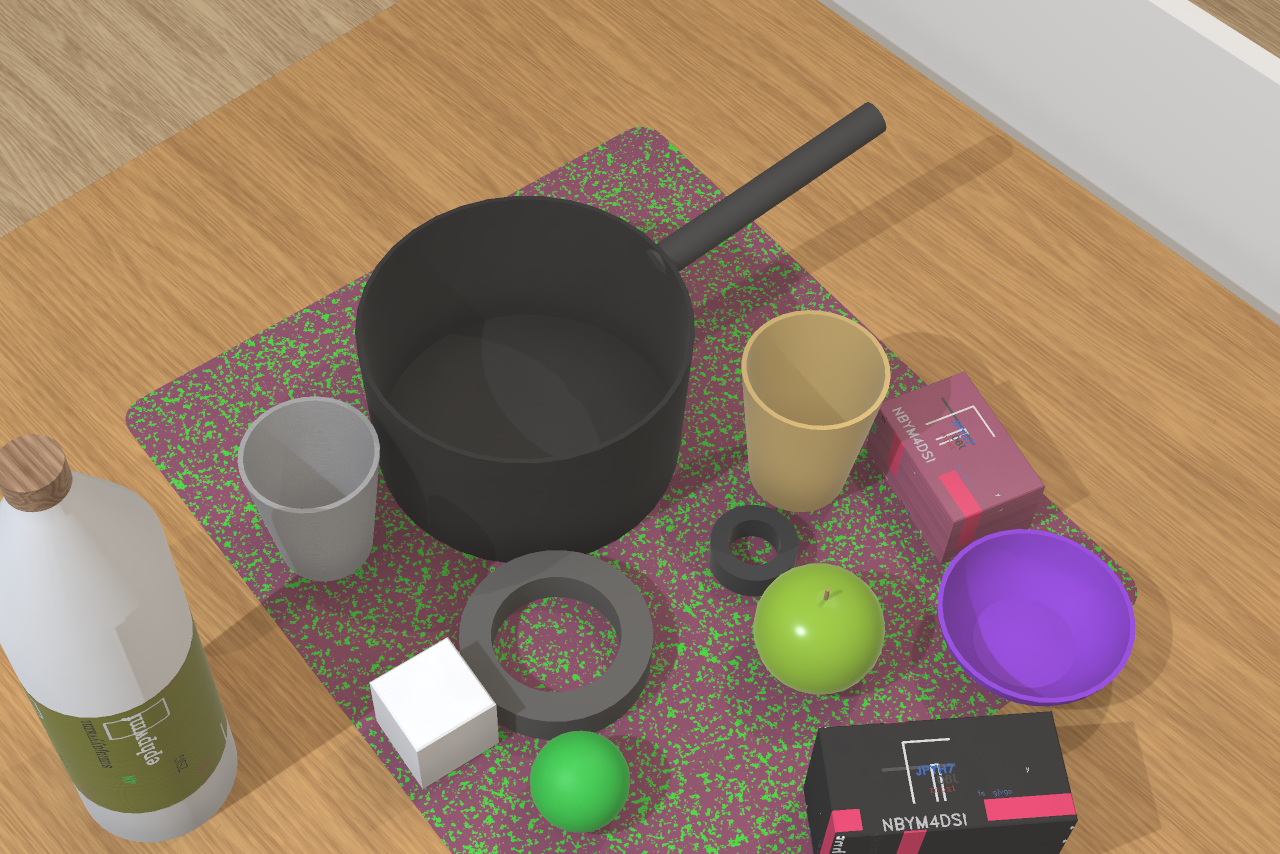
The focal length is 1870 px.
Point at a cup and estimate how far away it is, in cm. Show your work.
Location: (314, 473)
Opposite edges: (281, 403), (364, 562)
Size in the image = sqrt((364 - 281)**2 + (562 - 403)**2) = 179 px
Real size ~ 11.0 cm
Distance from the camera = focal length * real size / size in the image = 1870 * 11.0 / 179 = 114.9 cm
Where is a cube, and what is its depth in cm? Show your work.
Location: (435, 712)
Opposite edges: (405, 661), (466, 761)
Size in the image = sqrt((466 - 405)**2 + (761 - 661)**2) = 117 px
Real size ~ 6.7 cm
Distance from the camera = focal length * real size / size in the image = 1870 * 6.7 / 117 = 107.1 cm
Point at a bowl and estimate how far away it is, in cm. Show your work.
Location: (1035, 617)
Opposite edges: (939, 617), (1134, 617)
Size in the image = 1134 - 939 = 195 px
Real size ~ 11.3 cm
Distance from the camera = focal length * real size / size in the image = 1870 * 11.3 / 195 = 108.4 cm
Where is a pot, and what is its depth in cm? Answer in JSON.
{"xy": [546, 359], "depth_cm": 122.3}
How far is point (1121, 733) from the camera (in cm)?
108.7
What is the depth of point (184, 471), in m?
1.169
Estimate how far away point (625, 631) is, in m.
1.087
